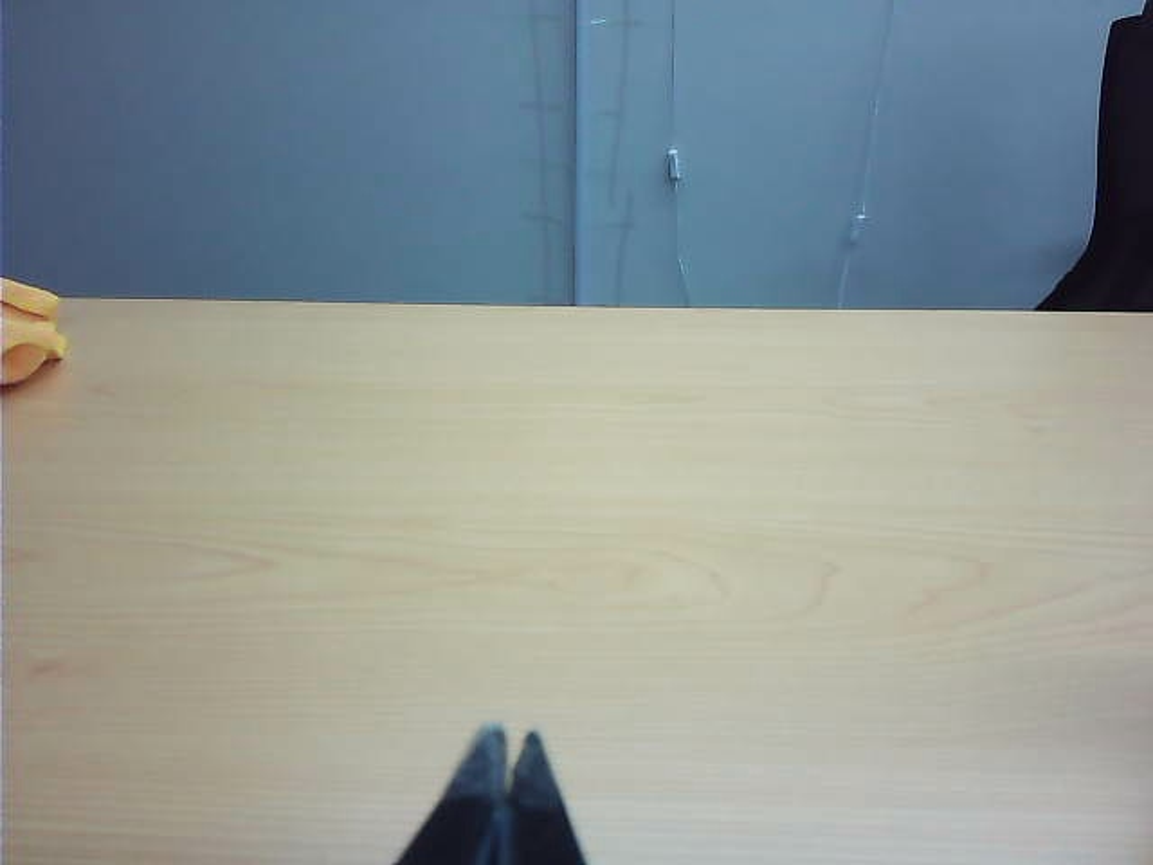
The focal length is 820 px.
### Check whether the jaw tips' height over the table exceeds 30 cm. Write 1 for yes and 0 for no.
0

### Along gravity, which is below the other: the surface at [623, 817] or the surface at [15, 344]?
The surface at [623, 817]

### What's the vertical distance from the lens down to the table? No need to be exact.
24 cm

